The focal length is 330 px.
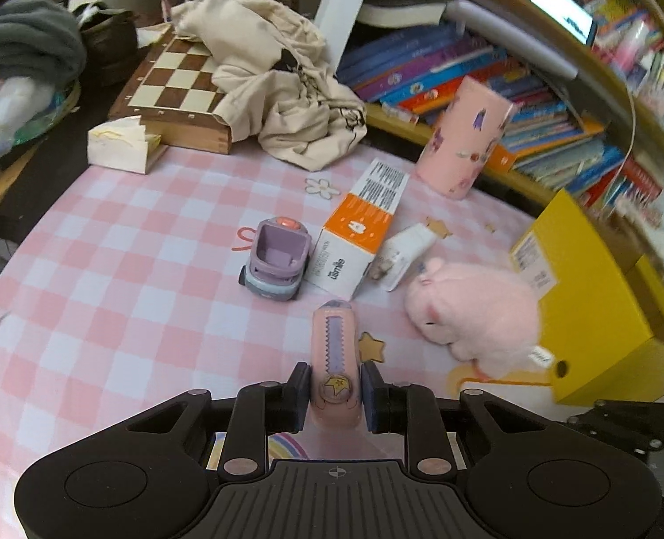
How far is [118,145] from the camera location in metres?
0.258

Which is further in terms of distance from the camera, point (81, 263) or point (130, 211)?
point (130, 211)

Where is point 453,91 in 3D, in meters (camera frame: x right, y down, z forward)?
(0.201, -0.303, 0.474)

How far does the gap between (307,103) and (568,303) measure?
0.363 meters

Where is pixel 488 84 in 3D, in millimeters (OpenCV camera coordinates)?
(263, -322, 457)

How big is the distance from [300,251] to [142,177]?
19.1 centimetres

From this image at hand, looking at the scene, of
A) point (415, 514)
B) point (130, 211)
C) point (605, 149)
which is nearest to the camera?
point (415, 514)

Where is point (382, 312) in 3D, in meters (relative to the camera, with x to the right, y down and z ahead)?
(0.040, 0.034, 0.258)

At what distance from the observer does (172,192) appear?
0.277 metres

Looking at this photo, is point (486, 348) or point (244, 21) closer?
point (486, 348)

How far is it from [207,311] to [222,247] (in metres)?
0.061

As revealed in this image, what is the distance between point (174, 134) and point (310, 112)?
0.151 m

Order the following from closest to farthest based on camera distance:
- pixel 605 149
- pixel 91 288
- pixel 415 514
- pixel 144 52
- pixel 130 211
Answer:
pixel 415 514, pixel 91 288, pixel 130 211, pixel 144 52, pixel 605 149

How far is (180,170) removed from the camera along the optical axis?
30.1 cm

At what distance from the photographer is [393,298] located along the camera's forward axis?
10.72 inches

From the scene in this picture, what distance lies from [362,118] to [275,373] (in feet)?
1.110

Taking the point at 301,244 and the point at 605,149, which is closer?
the point at 301,244

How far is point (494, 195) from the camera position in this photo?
1.801 feet

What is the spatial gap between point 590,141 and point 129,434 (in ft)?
2.578

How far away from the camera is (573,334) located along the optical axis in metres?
0.253

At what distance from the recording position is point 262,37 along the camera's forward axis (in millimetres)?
280

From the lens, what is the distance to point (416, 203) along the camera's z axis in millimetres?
397

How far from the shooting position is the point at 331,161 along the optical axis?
38.2 cm
